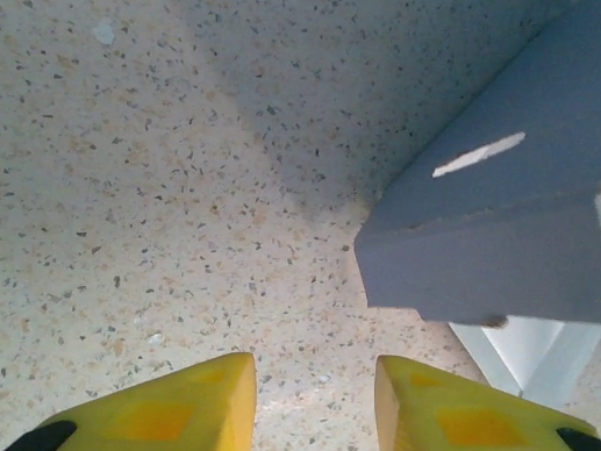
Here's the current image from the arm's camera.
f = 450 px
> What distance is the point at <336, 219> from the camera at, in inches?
It's roughly 8.6 in from the lens.
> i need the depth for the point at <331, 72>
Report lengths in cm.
It's 21.8 cm away.
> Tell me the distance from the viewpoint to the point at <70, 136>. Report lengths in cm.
About 16.6 cm from the camera.
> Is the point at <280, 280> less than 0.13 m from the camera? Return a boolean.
false
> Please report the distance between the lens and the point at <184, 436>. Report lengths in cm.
I'd say 6.3 cm.
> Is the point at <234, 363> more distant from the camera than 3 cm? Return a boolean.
true
